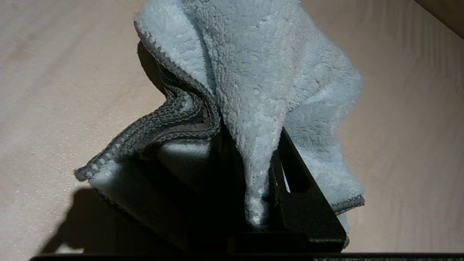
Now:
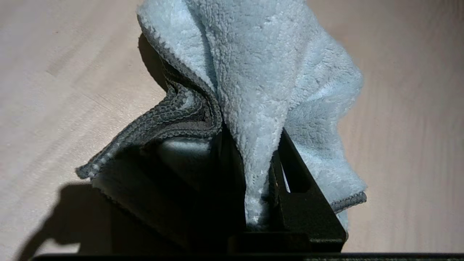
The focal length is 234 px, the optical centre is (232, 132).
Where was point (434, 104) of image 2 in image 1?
[417, 185]
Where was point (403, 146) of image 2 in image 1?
[378, 244]
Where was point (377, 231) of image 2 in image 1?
out of view
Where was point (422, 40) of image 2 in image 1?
[404, 108]
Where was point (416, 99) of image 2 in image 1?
[396, 182]
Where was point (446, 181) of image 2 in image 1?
out of view
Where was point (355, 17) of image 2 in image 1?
hidden
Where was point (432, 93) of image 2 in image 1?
[415, 172]
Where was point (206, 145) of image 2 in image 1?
moved
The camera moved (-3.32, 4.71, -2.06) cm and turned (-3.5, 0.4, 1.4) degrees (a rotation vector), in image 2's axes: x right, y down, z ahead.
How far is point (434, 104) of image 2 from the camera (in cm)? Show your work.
In image 1: (417, 185)
Lens distortion: small
With the camera's turn undone = (417, 185) rotated by (3.5, -0.4, -1.4) degrees = (413, 165)
Disparity in y = 165 - 104 = 61 px
Pixels from centre = 165 - 132 = 33 px
Depth = (focal length * move down - pixels from centre * move ahead) / disparity = (234 * 4.71 - 33 * (-2.06)) / 61 = (1102.14 - (-67.98)) / 61 = 1170.12 / 61 = 19.2 cm
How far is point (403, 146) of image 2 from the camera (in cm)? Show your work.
In image 1: (378, 244)
Lens distortion: small
With the camera's turn undone = (378, 244) rotated by (3.5, -0.4, -1.4) degrees = (374, 223)
Disparity in y = 223 - 146 = 77 px
Pixels from centre = 223 - 132 = 91 px
Depth = (focal length * move down - pixels from centre * move ahead) / disparity = (234 * 4.71 - 91 * (-2.06)) / 77 = (1102.14 - (-187.46)) / 77 = 1289.6 / 77 = 16.7 cm
